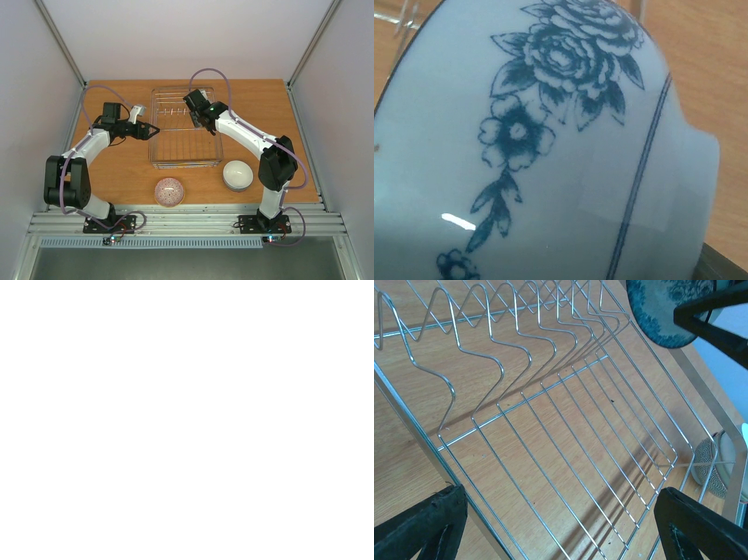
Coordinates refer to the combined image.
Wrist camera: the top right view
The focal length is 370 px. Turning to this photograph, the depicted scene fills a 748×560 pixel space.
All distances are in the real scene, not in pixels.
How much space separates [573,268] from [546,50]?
0.132 ft

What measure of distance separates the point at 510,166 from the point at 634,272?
0.110ft

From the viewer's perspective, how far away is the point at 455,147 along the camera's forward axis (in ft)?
0.20

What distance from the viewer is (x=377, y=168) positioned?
0.197 ft

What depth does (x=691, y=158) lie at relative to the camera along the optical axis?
0.08 meters

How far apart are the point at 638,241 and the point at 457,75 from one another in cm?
4.6

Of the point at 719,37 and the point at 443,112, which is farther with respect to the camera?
the point at 719,37

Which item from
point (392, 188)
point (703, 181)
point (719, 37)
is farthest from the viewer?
point (719, 37)

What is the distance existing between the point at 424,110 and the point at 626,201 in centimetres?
4.0

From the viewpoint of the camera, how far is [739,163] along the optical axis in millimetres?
357

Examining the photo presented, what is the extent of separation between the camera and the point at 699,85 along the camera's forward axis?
1.171ft

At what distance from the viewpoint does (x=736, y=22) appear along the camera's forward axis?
15.47 inches

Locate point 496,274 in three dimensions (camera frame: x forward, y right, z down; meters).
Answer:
(0.062, -0.011, 0.023)

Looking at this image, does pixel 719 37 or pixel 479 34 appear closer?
pixel 479 34

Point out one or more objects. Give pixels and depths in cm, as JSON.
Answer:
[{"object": "floral bowl", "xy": [532, 170], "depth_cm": 6.2}]

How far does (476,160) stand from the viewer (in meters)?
0.06

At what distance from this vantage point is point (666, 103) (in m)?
0.08

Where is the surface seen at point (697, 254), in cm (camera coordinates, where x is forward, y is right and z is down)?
(8.1, 2.9, 2.4)
